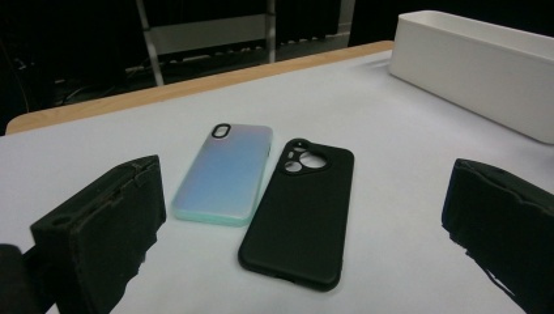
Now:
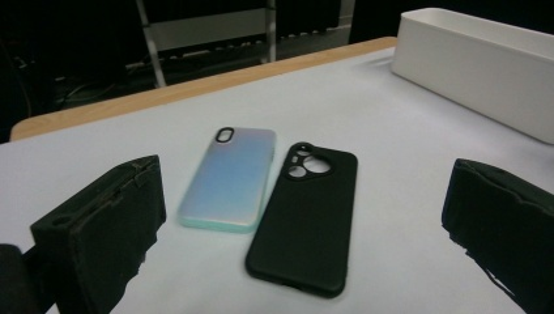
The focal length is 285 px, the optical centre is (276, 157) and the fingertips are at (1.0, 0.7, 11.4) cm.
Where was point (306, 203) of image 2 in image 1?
[301, 197]
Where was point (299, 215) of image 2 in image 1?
[294, 208]
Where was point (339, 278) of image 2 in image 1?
[333, 270]
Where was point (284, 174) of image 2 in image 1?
[279, 169]
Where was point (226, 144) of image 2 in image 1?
[222, 140]
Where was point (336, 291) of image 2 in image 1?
[331, 283]
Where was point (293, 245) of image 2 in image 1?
[287, 238]
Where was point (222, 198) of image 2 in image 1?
[217, 191]
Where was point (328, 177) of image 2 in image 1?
[324, 172]
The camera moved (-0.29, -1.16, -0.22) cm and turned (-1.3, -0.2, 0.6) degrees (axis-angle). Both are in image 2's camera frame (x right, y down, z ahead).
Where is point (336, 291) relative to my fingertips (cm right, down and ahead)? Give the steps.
Match in image 1: (331, 283)
Lens distortion: small
Without the rotation = (331, 283) rotated by (1.3, 0.2, -0.6) degrees = (333, 275)
Disparity in y = 275 − 291 = -16 px
Pixels from centre = 275 − 157 = 118 px
Depth = (focal length × move down − pixels from centre × move ahead) ÷ disparity = (285 × (-1.16) − 118 × (-0.22)) ÷ (-16) = (-330.6 − (-25.96)) ÷ (-16) = -304.64 ÷ (-16) = 19.0 cm
Right of the camera = (x − centre x) × depth ÷ focal length = (336 − 276) × 19.0 ÷ 285 = 4.0 cm
Down from the camera = (y − centre y) × depth ÷ focal length = (291 − 157) × 19.0 ÷ 285 = 8.9 cm
From the fingertips = (right, down, depth) − fingertips = (4.0, 8.9, 19.0) − (1.0, 0.7, 11.4) = (3.0, 8.2, 7.6) cm
Between the fingers? no
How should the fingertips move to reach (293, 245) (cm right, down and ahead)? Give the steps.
Match in image 1: (287, 238)
Lens distortion: small
Without the rotation = (287, 238) rotated by (1.3, 0.2, -0.6) degrees = (289, 231)
Disparity in y = 231 − 245 = -14 px
Pixels from centre = 231 − 157 = 74 px
Depth = (focal length × move down − pixels from centre × move ahead) ÷ disparity = (285 × (-1.16) − 74 × (-0.22)) ÷ (-14) = (-330.6 − (-16.28)) ÷ (-14) = -314.32 ÷ (-14) = 22.5 cm
Right of the camera = (x − centre x) × depth ÷ focal length = (293 − 276) × 22.5 ÷ 285 = 1.3 cm
Down from the camera = (y − centre y) × depth ÷ focal length = (245 − 157) × 22.5 ÷ 285 = 6.9 cm
From the fingertips = (right, down, depth) − fingertips = (1.3, 6.9, 22.5) − (1.0, 0.7, 11.4) = (0.3, 6.2, 11.1) cm
Between the fingers? no
